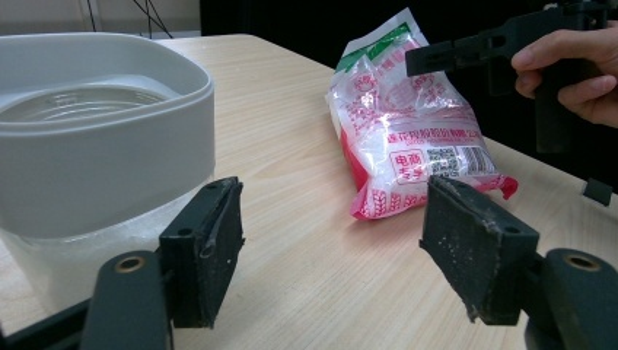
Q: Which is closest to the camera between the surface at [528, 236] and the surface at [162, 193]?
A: The surface at [528, 236].
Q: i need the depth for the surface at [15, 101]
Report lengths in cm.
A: 11.1 cm.
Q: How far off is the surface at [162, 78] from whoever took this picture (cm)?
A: 13.4 cm.
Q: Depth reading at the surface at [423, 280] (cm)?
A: 19.1 cm.
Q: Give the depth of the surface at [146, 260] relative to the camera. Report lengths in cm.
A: 6.5 cm.
